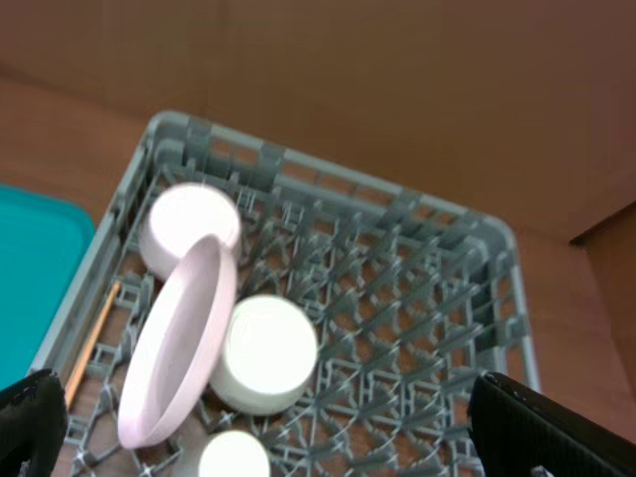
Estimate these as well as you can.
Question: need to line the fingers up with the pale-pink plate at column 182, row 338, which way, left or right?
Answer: left

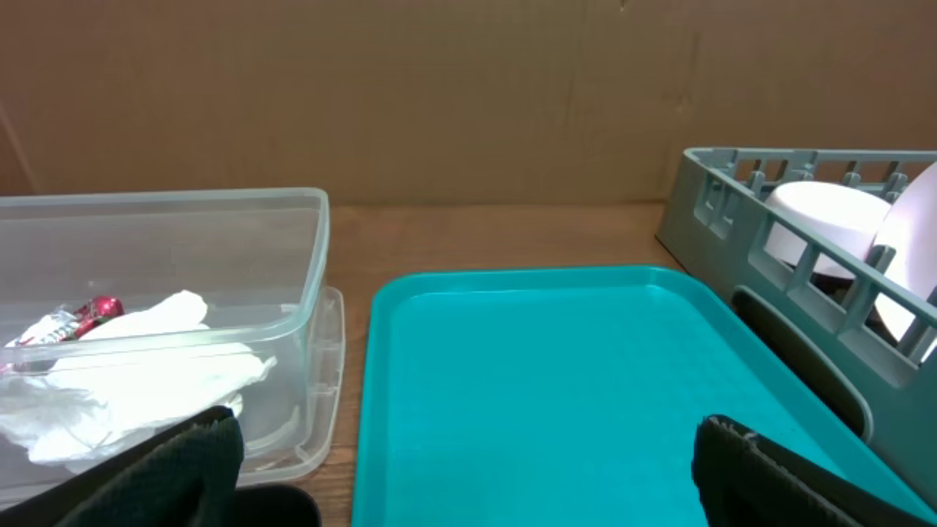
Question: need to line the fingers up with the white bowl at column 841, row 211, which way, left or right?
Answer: right

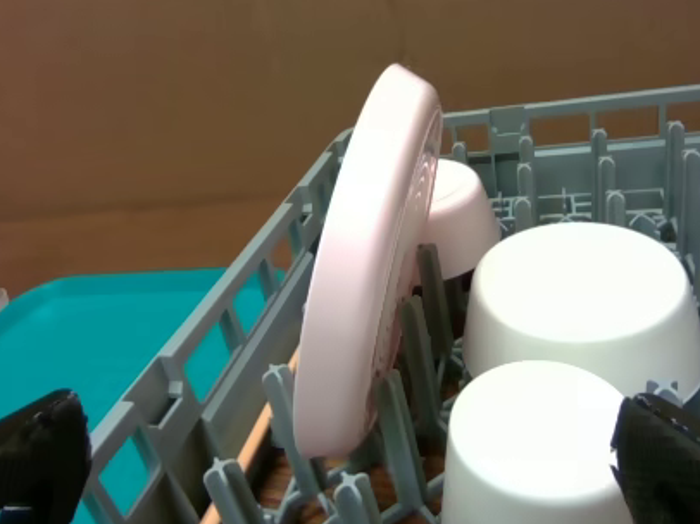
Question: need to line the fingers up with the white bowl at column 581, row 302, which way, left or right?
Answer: right

